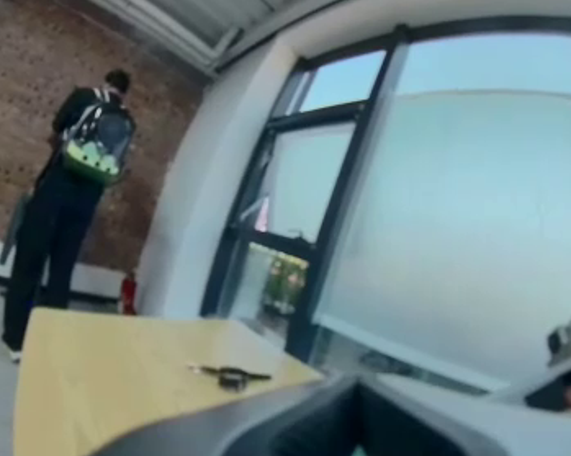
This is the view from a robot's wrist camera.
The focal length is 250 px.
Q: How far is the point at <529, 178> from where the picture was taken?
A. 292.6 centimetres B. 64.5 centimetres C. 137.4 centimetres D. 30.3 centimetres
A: B
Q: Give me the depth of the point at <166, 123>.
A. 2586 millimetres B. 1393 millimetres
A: A
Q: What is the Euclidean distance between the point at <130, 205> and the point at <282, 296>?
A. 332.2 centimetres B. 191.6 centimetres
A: B
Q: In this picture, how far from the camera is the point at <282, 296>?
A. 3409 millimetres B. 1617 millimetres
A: B
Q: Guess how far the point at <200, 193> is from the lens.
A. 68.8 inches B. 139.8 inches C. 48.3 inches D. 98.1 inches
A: A
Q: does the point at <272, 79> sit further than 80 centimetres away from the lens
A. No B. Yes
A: B
